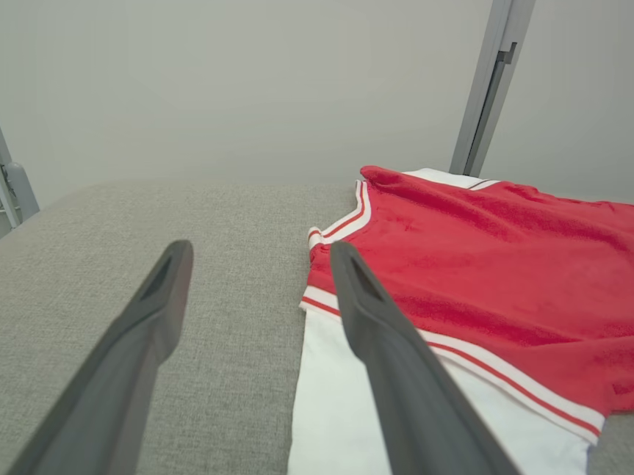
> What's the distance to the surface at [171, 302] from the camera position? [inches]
3.2 in.
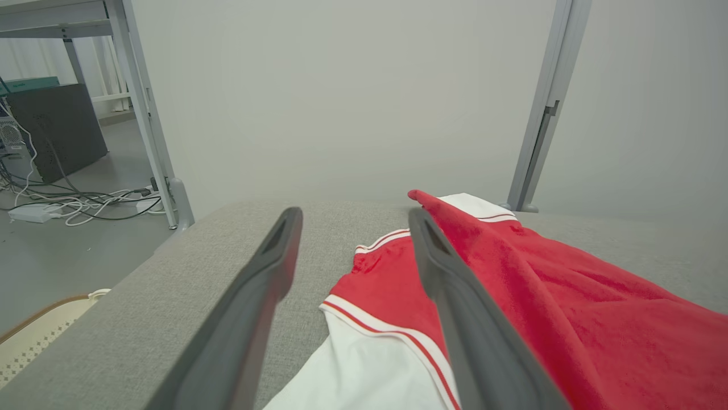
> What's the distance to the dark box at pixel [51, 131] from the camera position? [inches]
53.4 in.
